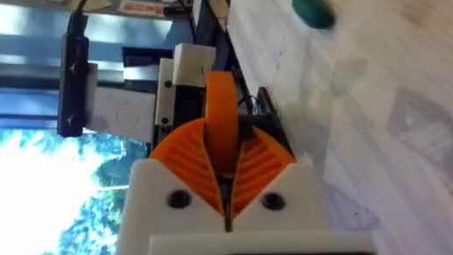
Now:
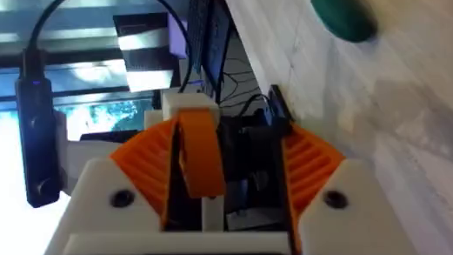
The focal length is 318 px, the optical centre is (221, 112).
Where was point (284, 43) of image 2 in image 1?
[273, 51]
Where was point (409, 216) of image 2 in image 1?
[352, 150]
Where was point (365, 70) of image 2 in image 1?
[328, 52]
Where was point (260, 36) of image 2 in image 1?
[254, 52]
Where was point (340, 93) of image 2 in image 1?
[310, 76]
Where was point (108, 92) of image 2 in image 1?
hidden
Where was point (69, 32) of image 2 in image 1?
hidden
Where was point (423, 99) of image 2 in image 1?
[361, 59]
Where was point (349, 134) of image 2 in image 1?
[315, 106]
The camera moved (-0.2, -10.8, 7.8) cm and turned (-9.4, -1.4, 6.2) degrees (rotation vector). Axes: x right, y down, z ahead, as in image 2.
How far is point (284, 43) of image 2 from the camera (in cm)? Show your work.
Match in image 1: (273, 51)
Lens distortion: small
Without the rotation = (273, 51) rotated by (9.4, 1.4, -6.2) degrees = (274, -12)
Shift in y = -12 − 43 = -55 px
Pixels from centre = -12 − 112 = -124 px
Depth = (focal length × move down − pixels from centre × move ahead) ÷ shift = (318 × (-10.8) − (-124) × 7.8) ÷ (-55) = (-3434.4 − (-967.2)) ÷ (-55) = -2467.2 ÷ (-55) = 44.9 cm
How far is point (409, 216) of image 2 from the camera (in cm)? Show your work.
Match in image 1: (352, 150)
Lens distortion: small
Without the rotation = (352, 150) rotated by (9.4, 1.4, -6.2) degrees = (361, 83)
Shift in y = 83 − 216 = -133 px
Pixels from centre = 83 − 112 = -29 px
Depth = (focal length × move down − pixels from centre × move ahead) ÷ shift = (318 × (-10.8) − (-29) × 7.8) ÷ (-133) = (-3434.4 − (-226.2)) ÷ (-133) = -3208.2 ÷ (-133) = 24.1 cm
